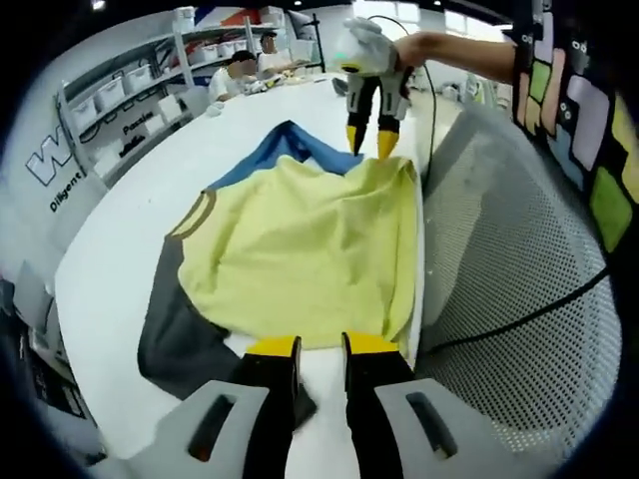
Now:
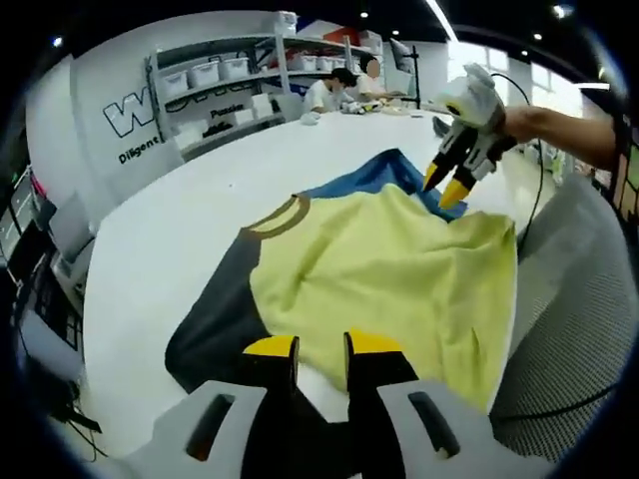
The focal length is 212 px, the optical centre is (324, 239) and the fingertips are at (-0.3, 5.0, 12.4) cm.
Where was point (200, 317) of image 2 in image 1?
[153, 324]
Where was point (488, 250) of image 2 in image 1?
[381, 193]
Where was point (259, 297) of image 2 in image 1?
[188, 289]
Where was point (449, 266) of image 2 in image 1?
[337, 217]
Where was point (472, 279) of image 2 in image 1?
[366, 223]
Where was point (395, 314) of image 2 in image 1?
[298, 271]
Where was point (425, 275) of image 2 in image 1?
[318, 230]
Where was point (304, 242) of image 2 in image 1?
[215, 231]
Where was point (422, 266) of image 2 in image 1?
[312, 223]
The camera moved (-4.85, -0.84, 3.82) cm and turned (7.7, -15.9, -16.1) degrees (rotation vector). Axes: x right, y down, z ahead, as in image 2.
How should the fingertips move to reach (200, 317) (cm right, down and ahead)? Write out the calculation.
In image 1: (153, 324)
Lens distortion: too large to triangulate
Depth ~ 19.4 cm
Right of the camera ~ -13.7 cm
Down from the camera ~ 8.7 cm
From the fingertips = (right, down, depth) - fingertips = (-13.7, 8.7, 19.4) - (-0.3, 5.0, 12.4) = (-13.4, 3.7, 7.0) cm
Would closing now pinch that exact spot? no
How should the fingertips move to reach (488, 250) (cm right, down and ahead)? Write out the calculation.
In image 1: (381, 193)
Lens distortion: too large to triangulate
Depth ~ 20.6 cm
Right of the camera ~ 20.5 cm
Down from the camera ~ 1.5 cm
From the fingertips = (right, down, depth) - fingertips = (20.5, 1.5, 20.6) - (-0.3, 5.0, 12.4) = (20.8, -3.5, 8.2) cm
Would closing now pinch that exact spot? no
